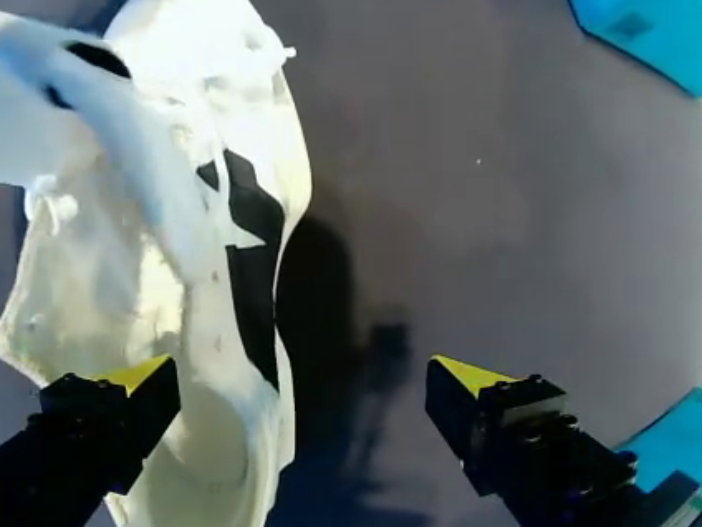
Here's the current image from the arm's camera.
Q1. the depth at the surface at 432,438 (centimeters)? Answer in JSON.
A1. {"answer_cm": 20.7}

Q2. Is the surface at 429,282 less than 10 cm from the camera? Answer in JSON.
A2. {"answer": false}

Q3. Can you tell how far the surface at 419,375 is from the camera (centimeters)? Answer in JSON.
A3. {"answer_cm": 20.1}

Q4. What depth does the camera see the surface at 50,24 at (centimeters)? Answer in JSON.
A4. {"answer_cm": 14.0}

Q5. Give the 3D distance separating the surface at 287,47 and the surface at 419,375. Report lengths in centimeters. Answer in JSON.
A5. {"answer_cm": 21.2}

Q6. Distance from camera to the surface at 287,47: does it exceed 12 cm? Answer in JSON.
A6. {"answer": true}

